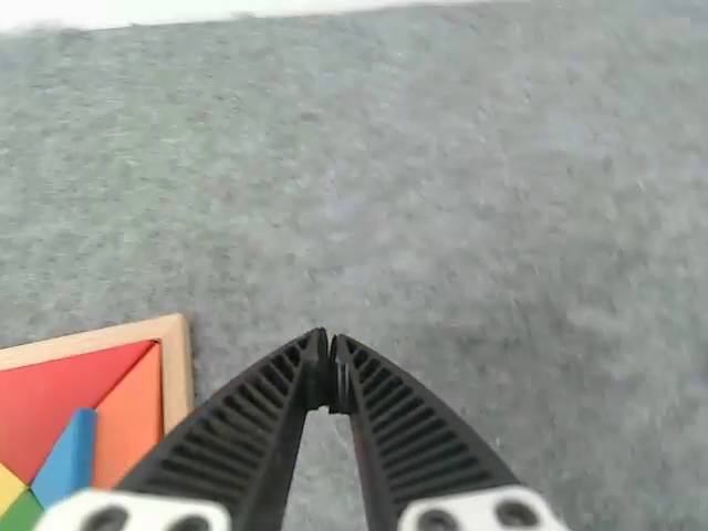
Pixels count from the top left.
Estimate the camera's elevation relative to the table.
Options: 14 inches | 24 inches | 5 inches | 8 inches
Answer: 8 inches
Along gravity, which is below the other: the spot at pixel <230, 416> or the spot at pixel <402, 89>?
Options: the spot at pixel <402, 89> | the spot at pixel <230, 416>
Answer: the spot at pixel <402, 89>
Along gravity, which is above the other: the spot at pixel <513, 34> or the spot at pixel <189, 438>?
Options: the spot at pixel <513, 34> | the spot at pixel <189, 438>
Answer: the spot at pixel <189, 438>
